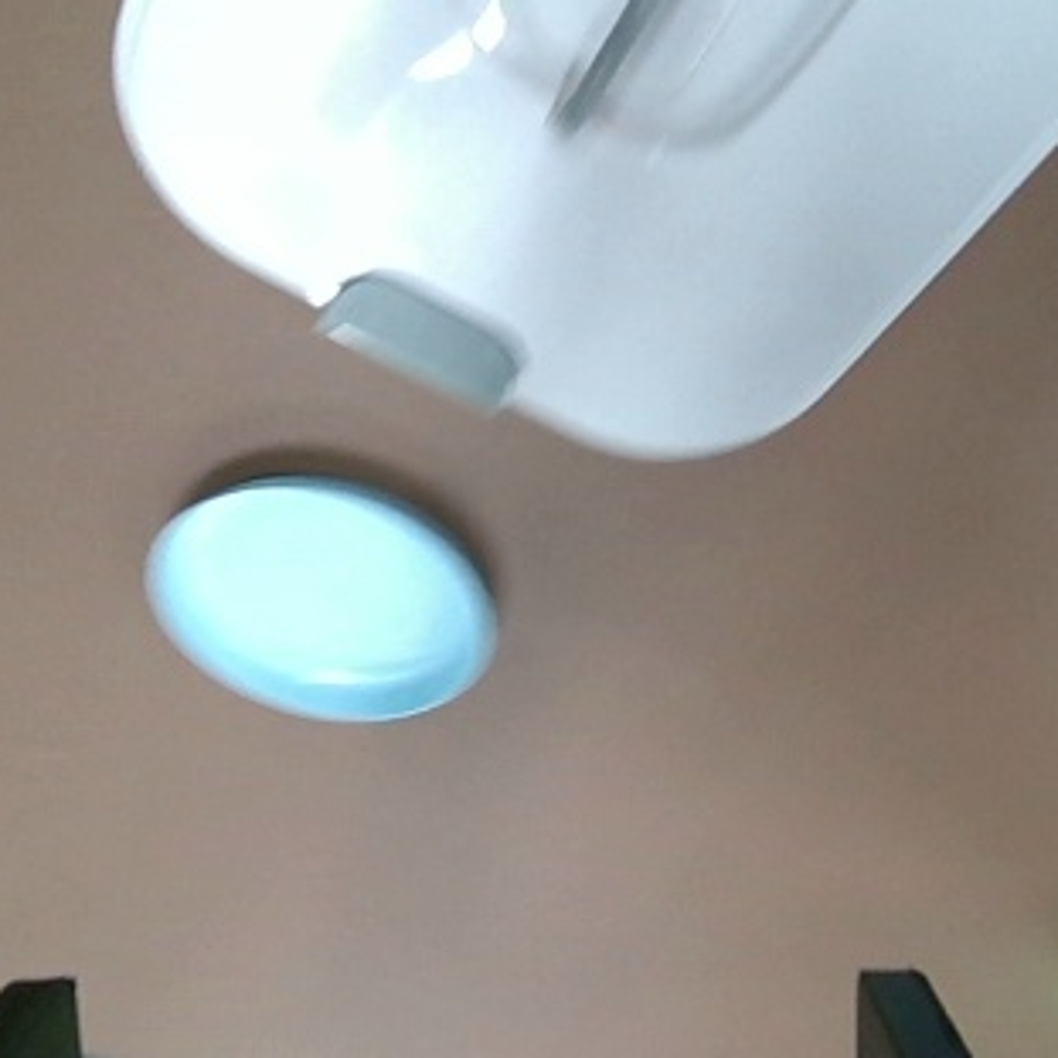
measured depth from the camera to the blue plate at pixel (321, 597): 75.4cm
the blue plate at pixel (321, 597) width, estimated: 20.2cm
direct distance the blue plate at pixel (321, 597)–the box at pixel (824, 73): 47.9cm
